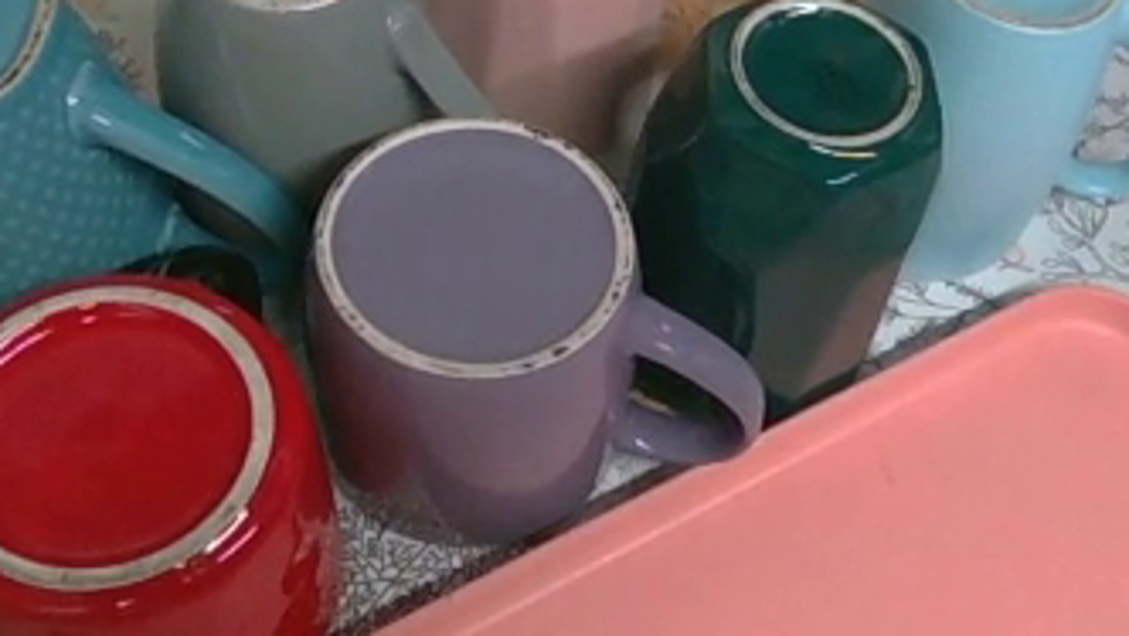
If the dark green mug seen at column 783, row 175 stays put, which way does the handle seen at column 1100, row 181 go to reach it, right or left? Answer in JSON. -> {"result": "left"}
Given a 1 inch finger opening, is the dark green mug too wide? Answer in JSON. -> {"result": true}
